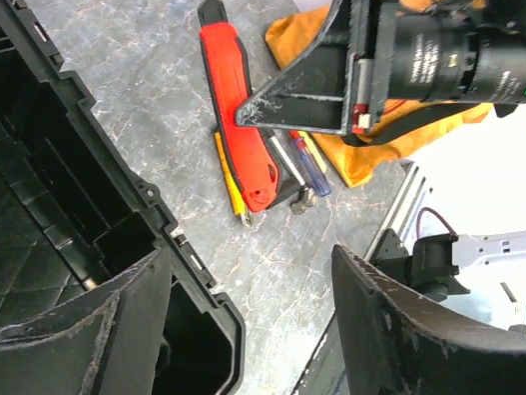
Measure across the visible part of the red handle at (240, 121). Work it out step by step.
Actual size ≈ 14.2 cm
Edge pixels: (213, 24), (265, 208)
Size in pixels = √((265 − 213)² + (208 − 24)²) = 191 px
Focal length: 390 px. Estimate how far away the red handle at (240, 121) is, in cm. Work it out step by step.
Depth = focal length × actual size / size in pixels = 390 × 14.2 / 191 = 29.0 cm
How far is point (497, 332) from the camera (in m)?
0.071
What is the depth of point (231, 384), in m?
0.322
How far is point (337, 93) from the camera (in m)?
0.272
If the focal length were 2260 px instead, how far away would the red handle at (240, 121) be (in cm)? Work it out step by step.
Depth = focal length × actual size / size in pixels = 2260 × 14.2 / 191 = 168.0 cm
